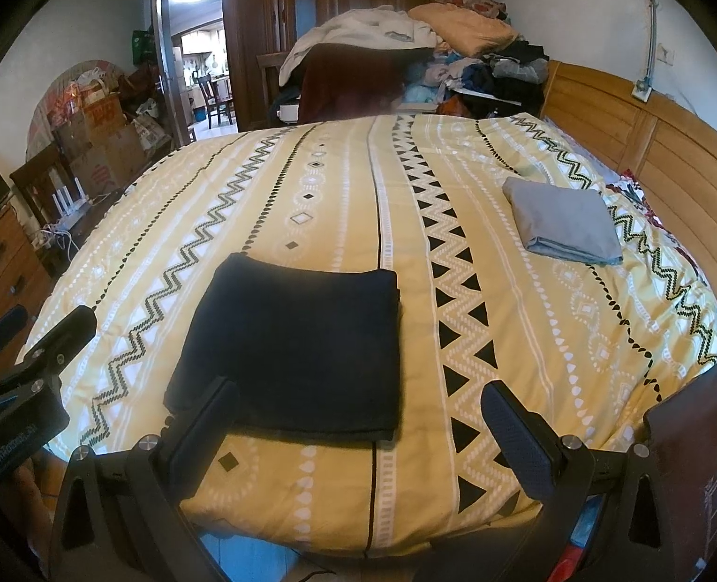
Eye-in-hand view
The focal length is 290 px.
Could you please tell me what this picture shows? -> It shows a bedroom where two folded pieces of fabric, one black and one grey, lie on a bed with a yellow patterned cover, with dark gripper jaws in the foreground and piles of clothes and boxes behind.
Estimate the true distance between the folded grey garment at pixel [561, 222] and the point at [565, 180]. Report lengths in cm. Reply in plain English. -> They're about 23.3cm apart.
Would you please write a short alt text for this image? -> Gripper jaws reach over neatly folded fabric on a bed in a cluttered room.
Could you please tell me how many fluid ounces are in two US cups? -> 16 fluid ounces
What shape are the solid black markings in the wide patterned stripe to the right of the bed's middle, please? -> They are triangles.
Does the yellow patterned bed cover at pixel [526, 314] or the folded grey garment at pixel [561, 222] sit farther from the camera? Reply in plain English. -> Looks like the folded grey garment.
